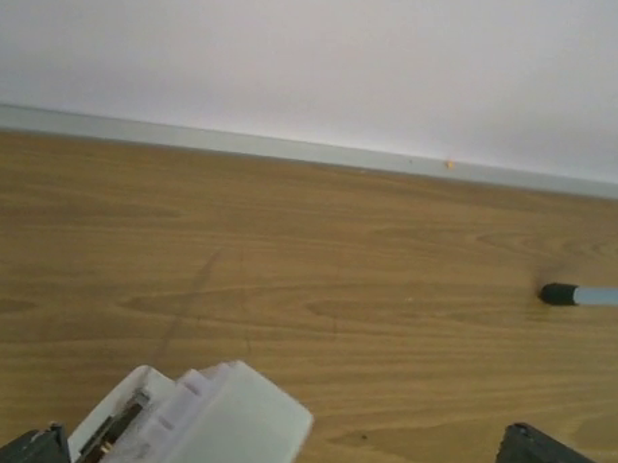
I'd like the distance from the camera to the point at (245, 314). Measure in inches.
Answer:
13.9in or so.
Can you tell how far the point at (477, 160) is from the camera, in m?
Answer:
0.518m from the camera.
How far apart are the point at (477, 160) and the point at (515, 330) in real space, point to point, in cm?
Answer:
Straight line: 17.2cm.
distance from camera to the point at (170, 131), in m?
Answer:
The camera is 0.410m from the point at (170, 131).
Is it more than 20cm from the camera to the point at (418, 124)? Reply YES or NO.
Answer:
YES
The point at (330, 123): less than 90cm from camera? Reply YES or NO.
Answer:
YES
